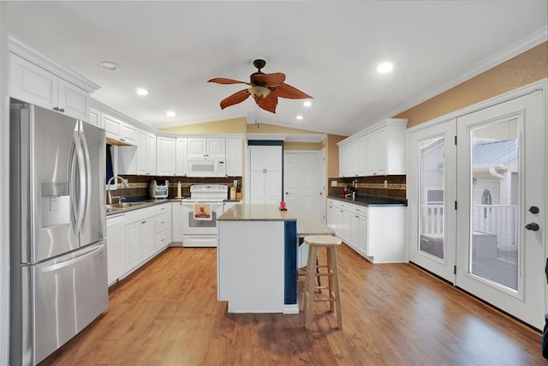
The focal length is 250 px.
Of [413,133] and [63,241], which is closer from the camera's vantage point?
[63,241]

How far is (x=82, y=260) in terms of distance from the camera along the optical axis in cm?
193

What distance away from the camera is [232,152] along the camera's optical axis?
5055mm

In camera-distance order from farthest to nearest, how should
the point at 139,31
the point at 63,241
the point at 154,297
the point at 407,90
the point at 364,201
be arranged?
1. the point at 364,201
2. the point at 407,90
3. the point at 154,297
4. the point at 139,31
5. the point at 63,241

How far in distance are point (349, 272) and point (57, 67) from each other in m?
3.70

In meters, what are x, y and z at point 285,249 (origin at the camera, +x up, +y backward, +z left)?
(-0.62, -2.33, -0.11)

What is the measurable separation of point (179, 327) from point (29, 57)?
228 cm

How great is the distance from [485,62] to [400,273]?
8.44 ft

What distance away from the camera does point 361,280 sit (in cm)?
309

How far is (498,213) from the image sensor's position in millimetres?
2363

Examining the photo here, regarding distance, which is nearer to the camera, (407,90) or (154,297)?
(154,297)

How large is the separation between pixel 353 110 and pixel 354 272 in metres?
2.68

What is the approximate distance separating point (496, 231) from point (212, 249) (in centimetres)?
402

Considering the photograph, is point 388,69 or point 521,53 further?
point 388,69

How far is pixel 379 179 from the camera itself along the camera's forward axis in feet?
15.6

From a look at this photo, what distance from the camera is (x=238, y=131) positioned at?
5.16 m

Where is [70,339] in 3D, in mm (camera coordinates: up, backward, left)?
(-1204, -1913, 1563)

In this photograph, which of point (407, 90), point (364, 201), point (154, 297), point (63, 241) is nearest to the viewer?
point (63, 241)

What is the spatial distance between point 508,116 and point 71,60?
4145mm

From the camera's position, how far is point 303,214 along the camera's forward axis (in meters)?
3.02

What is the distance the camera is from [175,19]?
2.00 meters

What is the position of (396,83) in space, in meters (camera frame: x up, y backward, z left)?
(1.25, -3.14, -1.54)

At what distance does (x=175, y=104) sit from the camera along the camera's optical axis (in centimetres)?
403
